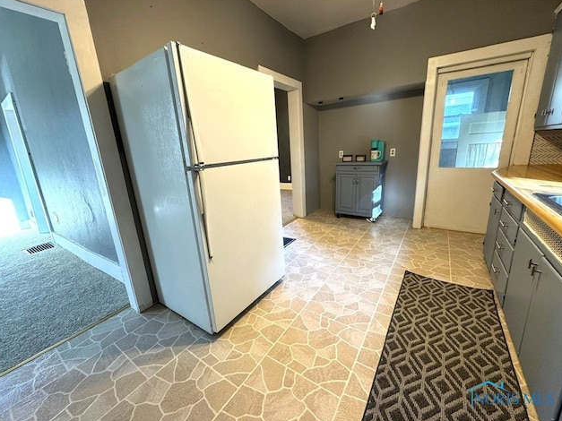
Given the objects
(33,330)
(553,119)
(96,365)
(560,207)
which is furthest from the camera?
(553,119)

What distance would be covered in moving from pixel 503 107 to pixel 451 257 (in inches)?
75.0

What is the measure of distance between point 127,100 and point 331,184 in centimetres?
355

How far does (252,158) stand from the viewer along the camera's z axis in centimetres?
164

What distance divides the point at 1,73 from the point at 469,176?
6.35 meters

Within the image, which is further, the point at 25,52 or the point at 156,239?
the point at 25,52

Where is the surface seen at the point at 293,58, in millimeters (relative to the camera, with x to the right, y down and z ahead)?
(189, -2308, 3409)

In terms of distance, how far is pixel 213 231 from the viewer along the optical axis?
1.43m

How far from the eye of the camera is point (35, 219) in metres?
3.93

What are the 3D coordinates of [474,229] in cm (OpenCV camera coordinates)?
(265, 26, 312)

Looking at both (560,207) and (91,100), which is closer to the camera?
(560,207)

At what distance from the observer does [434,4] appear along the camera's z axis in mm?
2633

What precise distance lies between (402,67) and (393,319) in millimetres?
3070

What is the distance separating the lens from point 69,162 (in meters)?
2.36

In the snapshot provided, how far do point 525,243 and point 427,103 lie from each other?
7.62ft

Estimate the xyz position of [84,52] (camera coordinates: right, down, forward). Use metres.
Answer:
(-1.20, -0.97, 1.36)

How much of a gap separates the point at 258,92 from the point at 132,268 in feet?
5.42

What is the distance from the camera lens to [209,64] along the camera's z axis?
4.14ft

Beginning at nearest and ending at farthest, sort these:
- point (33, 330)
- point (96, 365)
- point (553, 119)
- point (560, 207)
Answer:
point (560, 207)
point (96, 365)
point (33, 330)
point (553, 119)

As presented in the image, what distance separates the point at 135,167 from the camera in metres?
1.59

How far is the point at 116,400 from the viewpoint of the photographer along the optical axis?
47.4 inches

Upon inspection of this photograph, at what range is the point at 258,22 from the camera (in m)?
2.73

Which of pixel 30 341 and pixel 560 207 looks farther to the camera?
pixel 30 341
